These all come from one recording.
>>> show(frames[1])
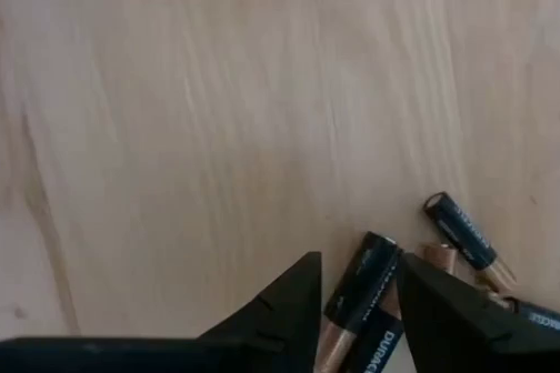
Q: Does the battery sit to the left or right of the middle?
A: right
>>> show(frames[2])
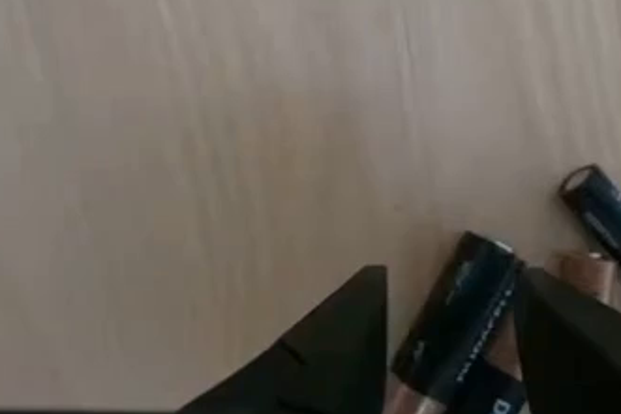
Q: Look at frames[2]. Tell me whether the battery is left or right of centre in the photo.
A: right
